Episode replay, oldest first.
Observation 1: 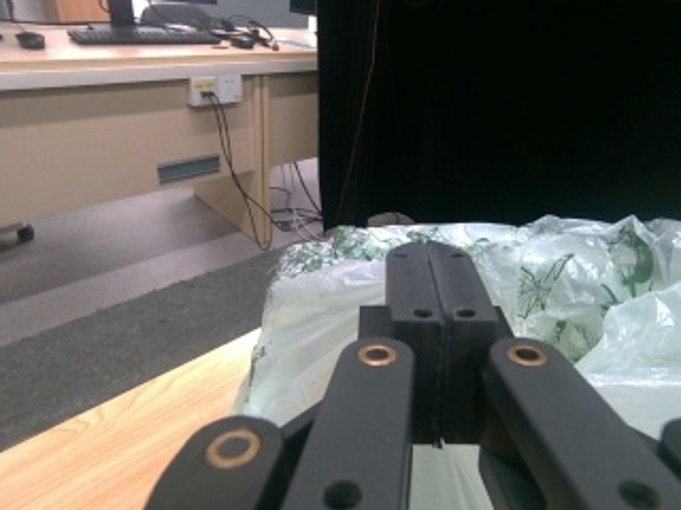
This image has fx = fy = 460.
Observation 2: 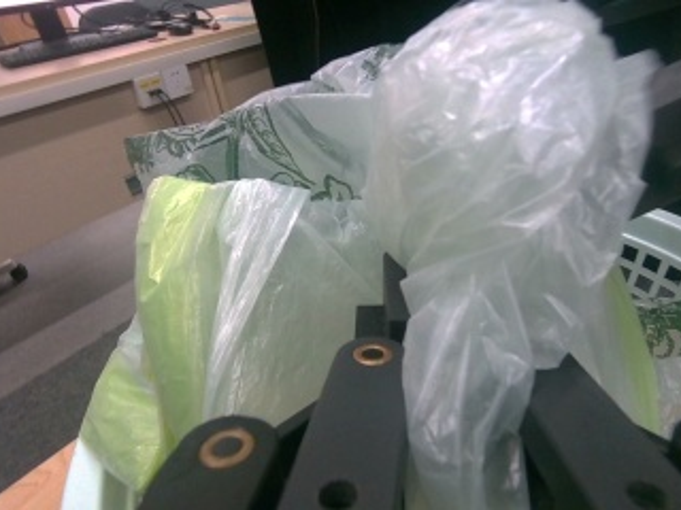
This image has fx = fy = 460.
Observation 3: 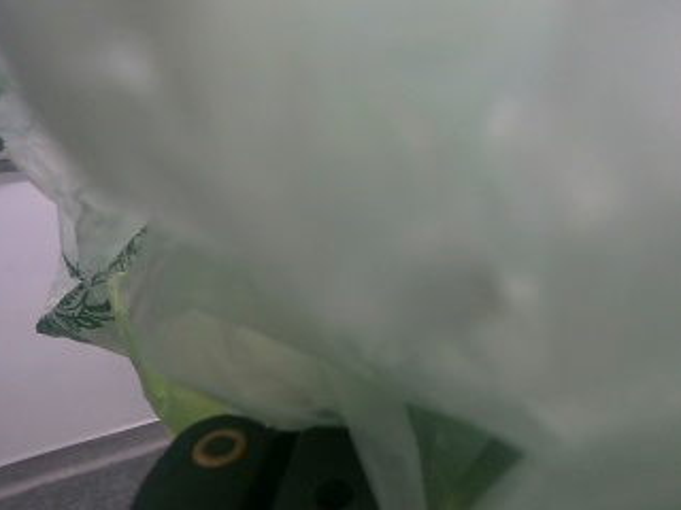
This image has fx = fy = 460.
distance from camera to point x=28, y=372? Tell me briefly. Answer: It's roughly 136 centimeters from the lens.
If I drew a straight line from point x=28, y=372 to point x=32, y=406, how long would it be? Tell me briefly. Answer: approx 11 centimeters
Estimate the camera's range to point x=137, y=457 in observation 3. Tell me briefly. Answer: Point x=137, y=457 in observation 3 sits about 151 centimeters away.
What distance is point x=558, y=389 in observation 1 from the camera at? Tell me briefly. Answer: Depth: 6 centimeters.
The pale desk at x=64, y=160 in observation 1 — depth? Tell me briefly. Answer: That's 133 centimeters.
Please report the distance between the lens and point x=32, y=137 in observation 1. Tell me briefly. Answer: It's roughly 125 centimeters from the lens.
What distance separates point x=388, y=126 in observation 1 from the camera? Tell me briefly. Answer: The depth is 154 centimeters.
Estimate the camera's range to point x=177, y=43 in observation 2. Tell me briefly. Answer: I'd estimate 143 centimeters.
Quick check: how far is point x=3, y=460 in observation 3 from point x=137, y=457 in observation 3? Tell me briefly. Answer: It's about 35 centimeters.
